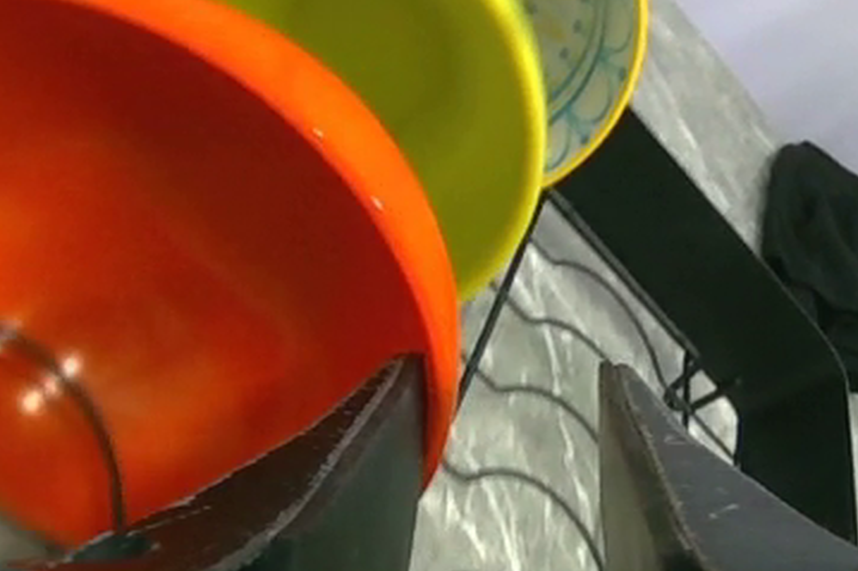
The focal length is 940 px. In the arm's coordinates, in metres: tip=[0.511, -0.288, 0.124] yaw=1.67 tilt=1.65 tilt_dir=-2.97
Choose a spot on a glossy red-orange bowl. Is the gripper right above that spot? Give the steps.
Glossy red-orange bowl: at (82, 156)
Spot straight below the gripper: (456, 416)
Gap right in the picture ≈ -0.067 m
Gap up in the picture ≈ 0.039 m
Picture right, in the arm's axes = (cos(yaw), sin(yaw)) = (cos(1.67), sin(1.67)) = (-0.099, 0.995)
Picture up, in the arm's axes = (-sin(yaw), cos(yaw)) = (-0.995, -0.099)
Move = gap right * picture right + gap up * picture up = -0.067 * (-0.099, 0.995) + 0.039 * (-0.995, -0.099) = (-0.032, -0.071) m
New position = tip + move = (0.511, -0.288) + (-0.032, -0.071) = (0.479, -0.359) m
Distance to move = sqrt((-0.032)^2 + (-0.071)^2) = 0.078 m
Lined up (within 0.02 m)? 0.078 >= 0.02, so no
